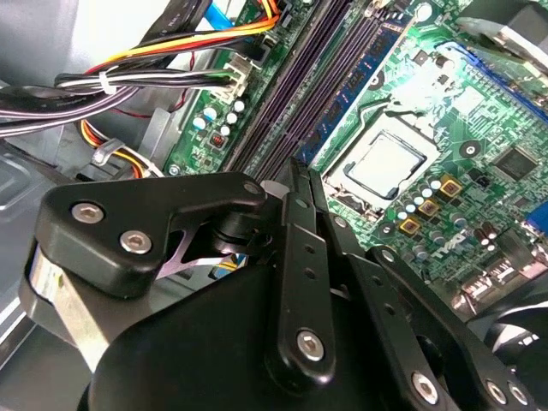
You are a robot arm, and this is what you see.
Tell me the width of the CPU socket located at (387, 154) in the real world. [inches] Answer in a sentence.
A gripper closing on the CPU socket located at (387, 154) needs an opening of about 1.9 in.

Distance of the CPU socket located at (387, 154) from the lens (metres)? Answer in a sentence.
Measured from the camera, the CPU socket located at (387, 154) is 0.206 m away.

